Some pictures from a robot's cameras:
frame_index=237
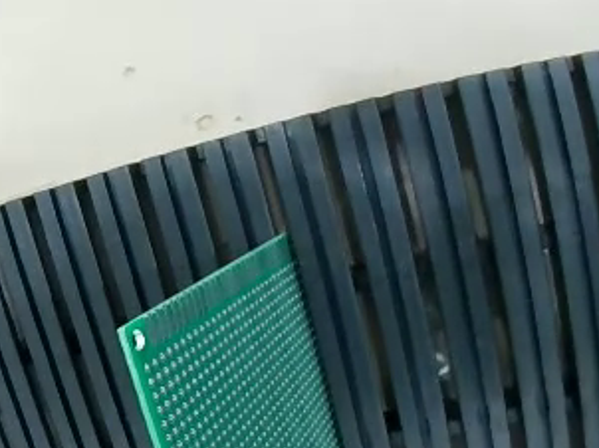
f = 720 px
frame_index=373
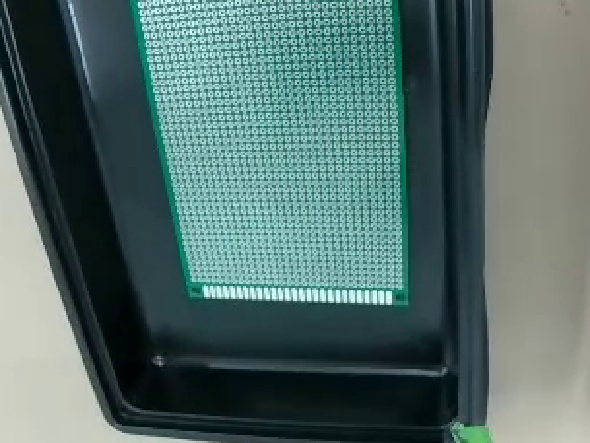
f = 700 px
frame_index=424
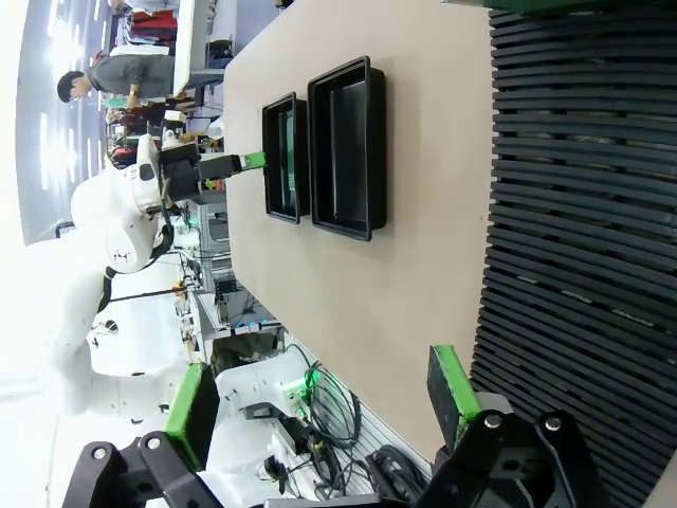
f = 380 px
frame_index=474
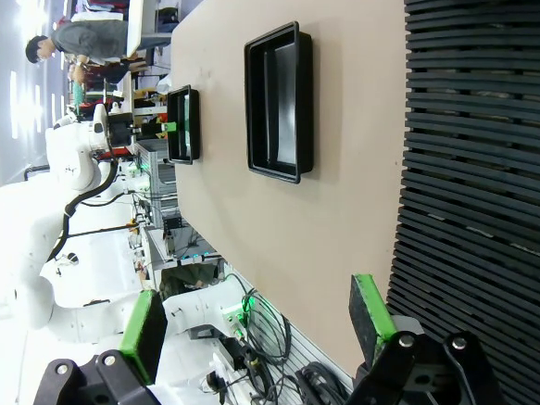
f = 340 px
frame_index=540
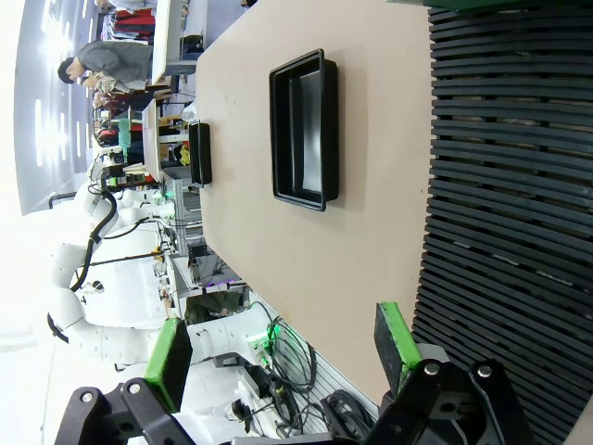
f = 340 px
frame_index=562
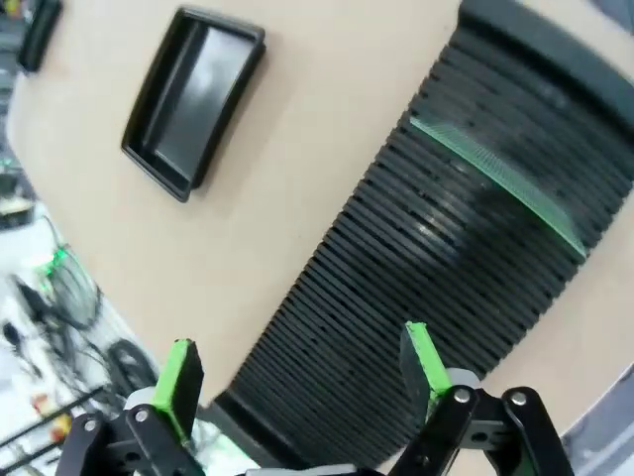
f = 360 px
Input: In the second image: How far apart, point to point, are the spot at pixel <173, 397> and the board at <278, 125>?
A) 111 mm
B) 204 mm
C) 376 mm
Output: A
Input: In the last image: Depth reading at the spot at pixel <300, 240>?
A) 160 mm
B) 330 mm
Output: B
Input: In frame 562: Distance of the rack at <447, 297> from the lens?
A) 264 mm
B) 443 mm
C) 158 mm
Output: A
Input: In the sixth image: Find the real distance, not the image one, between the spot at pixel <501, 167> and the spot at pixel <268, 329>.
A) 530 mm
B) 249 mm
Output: B
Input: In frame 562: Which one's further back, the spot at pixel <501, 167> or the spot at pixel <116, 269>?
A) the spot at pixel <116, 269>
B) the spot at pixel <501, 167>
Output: A
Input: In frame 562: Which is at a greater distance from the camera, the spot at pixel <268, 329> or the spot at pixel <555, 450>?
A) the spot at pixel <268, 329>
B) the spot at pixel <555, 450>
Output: A
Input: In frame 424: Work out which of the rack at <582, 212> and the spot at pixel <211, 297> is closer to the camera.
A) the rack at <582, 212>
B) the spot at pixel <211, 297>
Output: A
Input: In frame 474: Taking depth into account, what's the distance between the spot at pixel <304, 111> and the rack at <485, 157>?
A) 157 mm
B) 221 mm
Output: B
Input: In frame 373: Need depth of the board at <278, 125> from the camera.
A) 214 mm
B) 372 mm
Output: A
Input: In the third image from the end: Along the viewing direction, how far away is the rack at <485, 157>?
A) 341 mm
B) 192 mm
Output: B
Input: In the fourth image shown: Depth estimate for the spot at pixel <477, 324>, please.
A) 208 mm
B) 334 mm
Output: A
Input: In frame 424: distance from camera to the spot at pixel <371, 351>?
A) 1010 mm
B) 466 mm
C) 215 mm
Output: B
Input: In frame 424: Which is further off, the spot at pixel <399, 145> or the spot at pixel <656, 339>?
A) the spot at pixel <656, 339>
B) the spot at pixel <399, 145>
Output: B
